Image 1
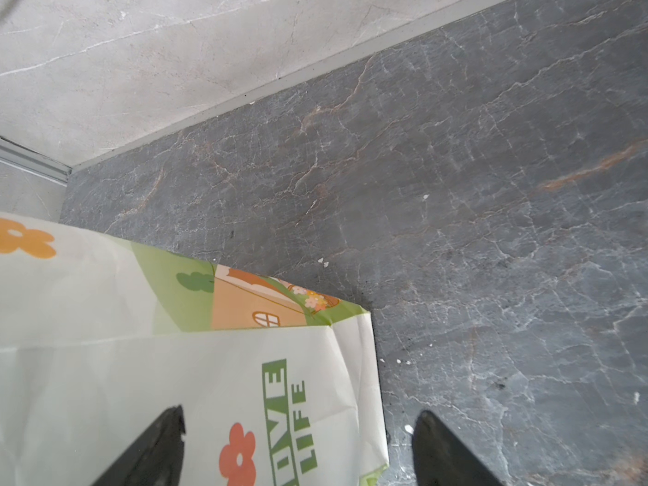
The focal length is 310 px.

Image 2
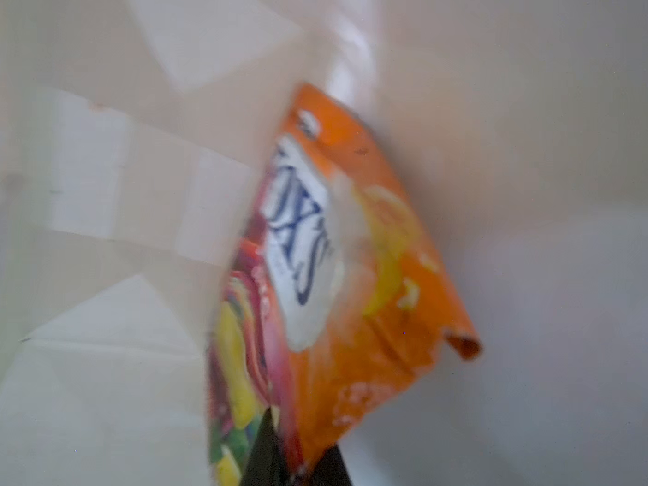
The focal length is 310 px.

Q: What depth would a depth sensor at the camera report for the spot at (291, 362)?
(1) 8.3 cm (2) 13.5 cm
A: 1
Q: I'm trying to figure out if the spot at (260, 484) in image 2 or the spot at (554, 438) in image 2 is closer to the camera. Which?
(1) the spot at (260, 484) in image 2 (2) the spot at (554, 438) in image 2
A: 1
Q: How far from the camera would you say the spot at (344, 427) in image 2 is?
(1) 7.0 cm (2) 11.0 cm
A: 1
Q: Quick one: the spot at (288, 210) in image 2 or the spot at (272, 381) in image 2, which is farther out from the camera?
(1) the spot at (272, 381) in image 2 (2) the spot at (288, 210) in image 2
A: 2
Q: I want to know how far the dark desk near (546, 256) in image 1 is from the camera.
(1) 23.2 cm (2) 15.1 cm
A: 1
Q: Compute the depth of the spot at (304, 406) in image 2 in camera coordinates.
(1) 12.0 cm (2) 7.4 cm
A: 2
